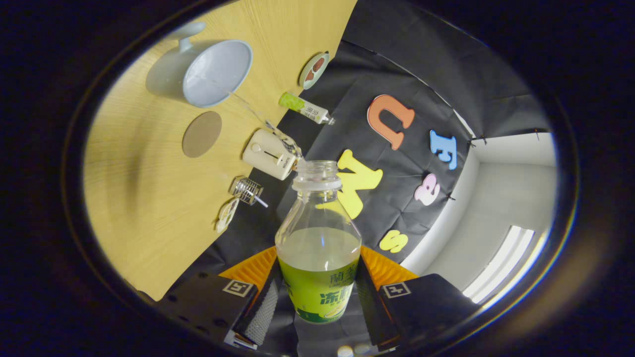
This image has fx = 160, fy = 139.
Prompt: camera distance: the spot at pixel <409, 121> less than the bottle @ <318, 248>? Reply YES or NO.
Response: NO

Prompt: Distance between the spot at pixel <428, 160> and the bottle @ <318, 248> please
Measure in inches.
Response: 42.9 inches

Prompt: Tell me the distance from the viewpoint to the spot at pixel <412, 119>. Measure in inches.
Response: 31.1 inches

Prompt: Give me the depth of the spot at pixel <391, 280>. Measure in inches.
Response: 2.9 inches

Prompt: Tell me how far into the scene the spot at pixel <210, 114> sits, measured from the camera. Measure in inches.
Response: 10.1 inches

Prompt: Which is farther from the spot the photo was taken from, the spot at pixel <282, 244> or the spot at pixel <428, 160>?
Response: the spot at pixel <428, 160>

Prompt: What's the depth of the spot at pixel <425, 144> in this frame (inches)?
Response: 33.6 inches

